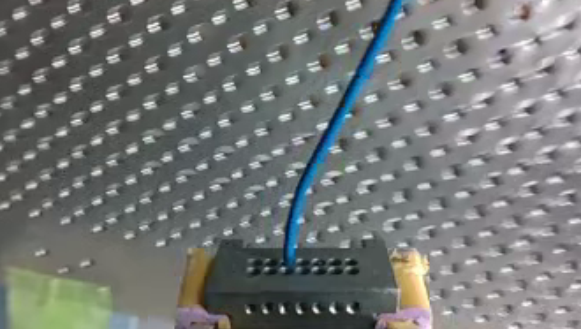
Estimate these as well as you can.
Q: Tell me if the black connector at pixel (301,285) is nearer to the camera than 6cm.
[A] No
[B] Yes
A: [A]
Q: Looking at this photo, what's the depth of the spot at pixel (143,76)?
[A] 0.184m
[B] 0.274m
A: [B]
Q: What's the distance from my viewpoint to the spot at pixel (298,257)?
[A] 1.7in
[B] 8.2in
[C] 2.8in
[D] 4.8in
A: [D]
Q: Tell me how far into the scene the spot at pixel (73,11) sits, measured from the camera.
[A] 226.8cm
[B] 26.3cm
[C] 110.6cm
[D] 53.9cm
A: [B]
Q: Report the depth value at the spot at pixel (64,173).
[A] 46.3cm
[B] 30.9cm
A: [B]
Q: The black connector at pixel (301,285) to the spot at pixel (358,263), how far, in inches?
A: 0.6in
